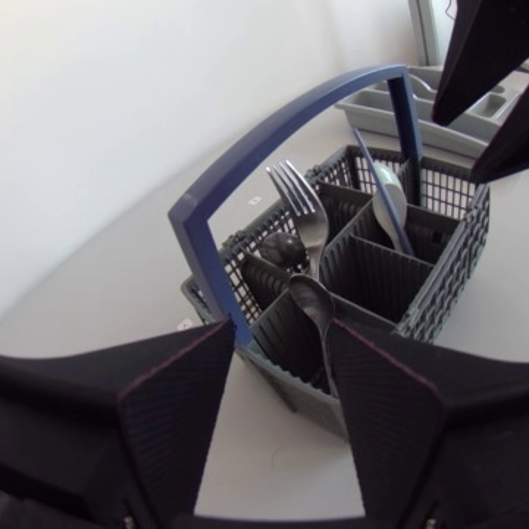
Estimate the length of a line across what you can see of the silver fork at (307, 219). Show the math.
Actual span ≈ 6.2 cm
Edges: (284, 162), (321, 253)
Span in pixels = √((321 - 284)² + (253 - 162)²) = 98 px
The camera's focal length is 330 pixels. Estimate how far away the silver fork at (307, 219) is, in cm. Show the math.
Depth = focal length × actual span / span in pixels = 330 × 6.2 / 98 = 20.9 cm
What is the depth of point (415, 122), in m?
0.252
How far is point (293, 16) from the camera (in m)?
0.759
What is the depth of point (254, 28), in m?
0.704
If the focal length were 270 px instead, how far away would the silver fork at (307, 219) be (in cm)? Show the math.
Depth = focal length × actual span / span in pixels = 270 × 6.2 / 98 = 17.1 cm
